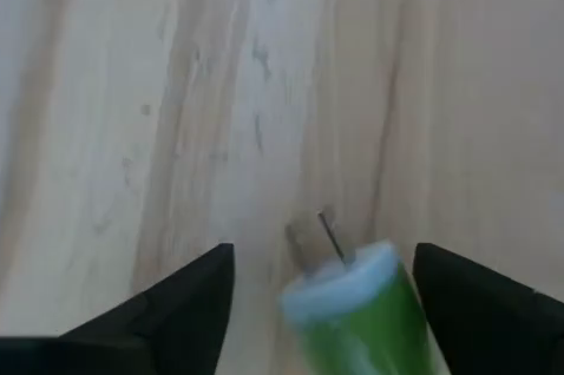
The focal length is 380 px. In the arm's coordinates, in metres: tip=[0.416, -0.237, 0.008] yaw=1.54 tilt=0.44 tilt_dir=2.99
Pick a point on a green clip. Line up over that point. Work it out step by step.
Green clip: at (361, 320)
Where the gripper would land: (322, 255)
Gap right in the image ≈ 0.006 m
Gap up in the image ≈ -0.014 m
Image right, in the arm's axes = (cos(yaw), sin(yaw)) = (cos(1.54), sin(1.54)) = (0.031, 1.000)
Image up, in the arm's axes = (-sin(yaw), cos(yaw)) = (-1.000, 0.031)
Move = gap right × image right + gap up × image up = 0.006 × (0.031, 1.000) + (-0.014) × (-1.000, 0.031) = (0.014, 0.006) m
New position = tip + move = (0.416, -0.237) + (0.014, 0.006) = (0.430, -0.231) m
Distance to move = √(0.014² + 0.006²) = 0.015 m
Lined up already (within 0.02 m)? 0.015 < 0.02, so yes
